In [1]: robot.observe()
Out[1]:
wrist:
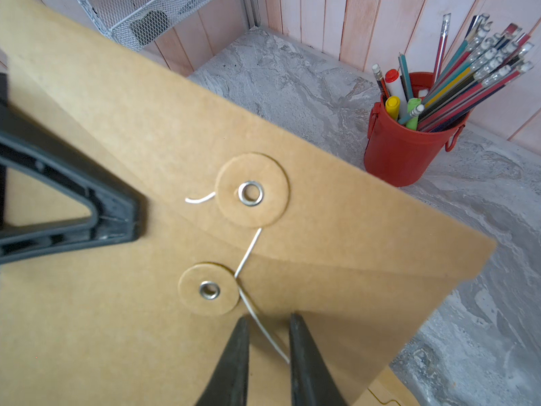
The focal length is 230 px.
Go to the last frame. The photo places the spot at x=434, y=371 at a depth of 26 centimeters.
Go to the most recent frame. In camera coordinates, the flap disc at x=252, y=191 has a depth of 7 centimeters.
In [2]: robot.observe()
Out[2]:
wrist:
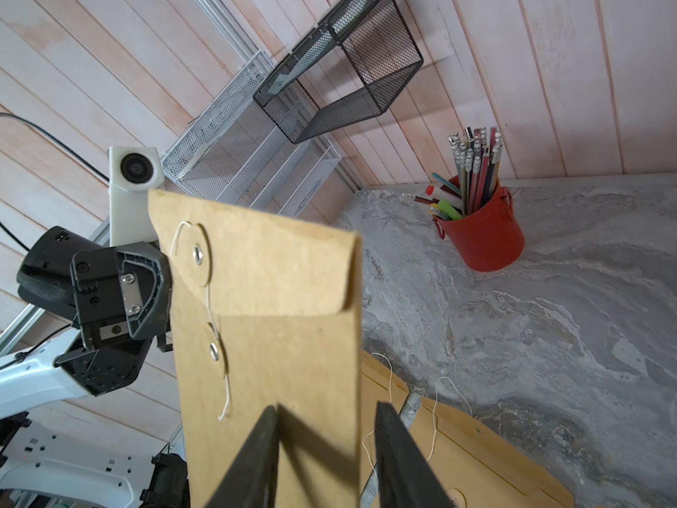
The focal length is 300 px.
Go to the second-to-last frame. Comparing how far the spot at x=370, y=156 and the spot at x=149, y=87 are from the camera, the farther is the spot at x=370, y=156.
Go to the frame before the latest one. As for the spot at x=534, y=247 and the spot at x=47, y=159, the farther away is the spot at x=534, y=247.
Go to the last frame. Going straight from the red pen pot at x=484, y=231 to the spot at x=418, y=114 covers 30 centimeters.
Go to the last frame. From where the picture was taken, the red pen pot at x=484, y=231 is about 41 centimeters away.
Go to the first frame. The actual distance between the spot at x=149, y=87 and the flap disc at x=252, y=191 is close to 4 centimeters.
